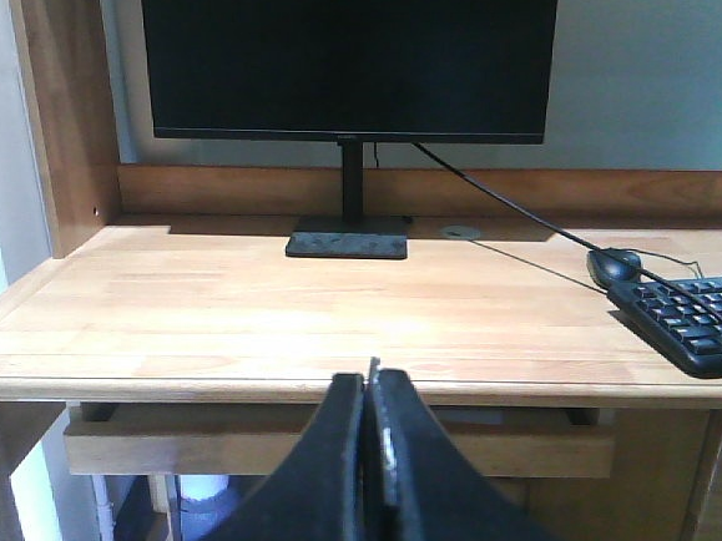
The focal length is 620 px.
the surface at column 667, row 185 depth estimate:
102.9 centimeters
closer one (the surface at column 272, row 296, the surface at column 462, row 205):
the surface at column 272, row 296
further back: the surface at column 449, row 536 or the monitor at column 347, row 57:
the monitor at column 347, row 57
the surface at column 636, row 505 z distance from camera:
75.6 centimeters
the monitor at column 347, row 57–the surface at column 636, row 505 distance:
66.9 centimeters
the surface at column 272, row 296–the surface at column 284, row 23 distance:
35.7 centimeters
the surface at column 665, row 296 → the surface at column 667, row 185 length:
43.9 centimeters
